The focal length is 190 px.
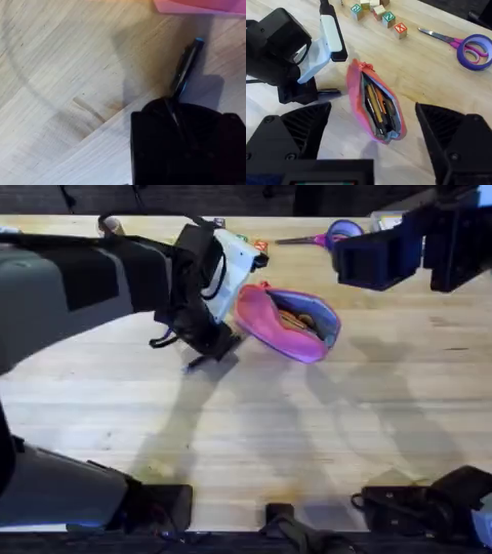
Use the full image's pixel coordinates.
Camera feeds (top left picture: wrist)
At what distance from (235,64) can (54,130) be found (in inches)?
8.55

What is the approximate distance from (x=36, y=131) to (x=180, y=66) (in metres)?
0.186

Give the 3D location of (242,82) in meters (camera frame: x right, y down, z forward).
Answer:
(0.129, -0.011, 0.198)

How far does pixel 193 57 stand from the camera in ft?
0.608

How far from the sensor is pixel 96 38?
0.610 ft

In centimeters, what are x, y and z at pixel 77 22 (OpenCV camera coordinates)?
(-4.3, -6.7, 18.1)

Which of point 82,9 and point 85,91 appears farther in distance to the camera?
point 85,91

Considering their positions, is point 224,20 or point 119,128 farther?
point 119,128

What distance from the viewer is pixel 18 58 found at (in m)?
0.196

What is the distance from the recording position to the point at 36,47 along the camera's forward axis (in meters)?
0.191

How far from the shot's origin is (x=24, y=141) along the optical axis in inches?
9.33

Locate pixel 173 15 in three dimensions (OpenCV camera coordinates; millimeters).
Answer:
(48, -72, 175)

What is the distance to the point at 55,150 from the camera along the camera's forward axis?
0.241 metres

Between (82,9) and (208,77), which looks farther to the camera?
(208,77)

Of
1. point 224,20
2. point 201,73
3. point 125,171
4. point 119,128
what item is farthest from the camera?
point 125,171

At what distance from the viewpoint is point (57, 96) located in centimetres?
21.2

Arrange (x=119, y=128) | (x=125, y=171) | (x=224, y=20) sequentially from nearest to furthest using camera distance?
(x=224, y=20) → (x=119, y=128) → (x=125, y=171)

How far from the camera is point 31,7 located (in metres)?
0.178

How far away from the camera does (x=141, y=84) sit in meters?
0.203

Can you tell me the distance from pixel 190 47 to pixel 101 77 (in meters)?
0.095

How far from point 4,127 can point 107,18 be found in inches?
7.01

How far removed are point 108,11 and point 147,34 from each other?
4.2 centimetres
